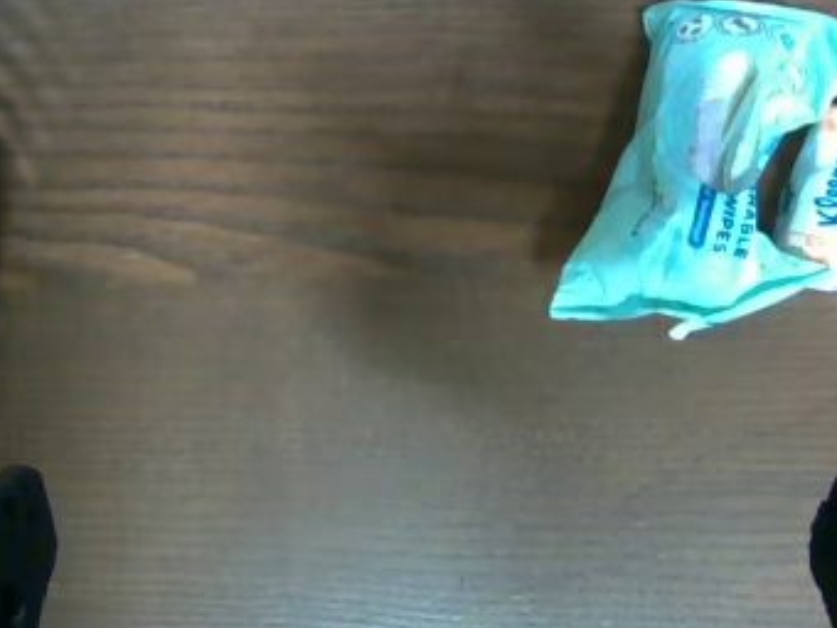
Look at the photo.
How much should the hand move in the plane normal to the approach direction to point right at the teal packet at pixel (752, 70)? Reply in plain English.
9.8 centimeters to the right and 1.1 centimeters up in the gripper's frame.

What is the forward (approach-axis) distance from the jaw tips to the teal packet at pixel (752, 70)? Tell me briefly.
16.6 centimeters from the fingertips.

